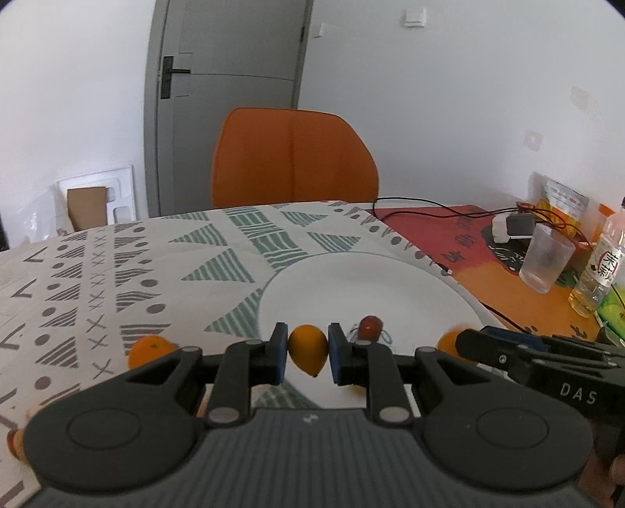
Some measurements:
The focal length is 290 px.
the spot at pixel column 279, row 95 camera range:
1507 millimeters
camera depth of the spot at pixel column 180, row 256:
328 millimeters
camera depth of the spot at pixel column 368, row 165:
793 millimeters
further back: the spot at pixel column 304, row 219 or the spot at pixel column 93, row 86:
the spot at pixel column 93, row 86
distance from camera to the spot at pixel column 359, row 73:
1106 millimeters
